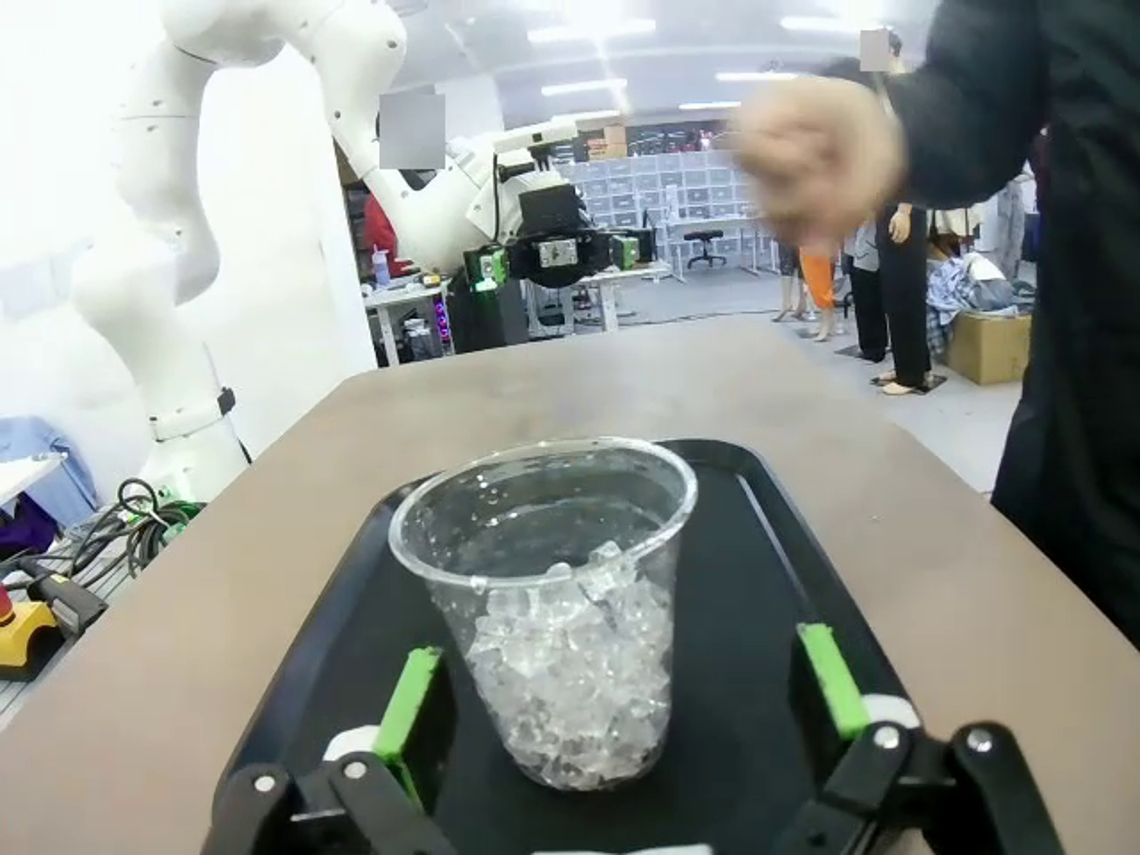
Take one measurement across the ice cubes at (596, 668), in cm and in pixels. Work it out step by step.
Real size ~ 6.1 cm
Opposite edges: (493, 711), (671, 638)
Size in pixels = sqrt((671 - 493)**2 + (711 - 638)**2) = 192 px
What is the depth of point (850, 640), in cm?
24.4
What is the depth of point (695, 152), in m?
5.264
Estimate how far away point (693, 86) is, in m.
5.117
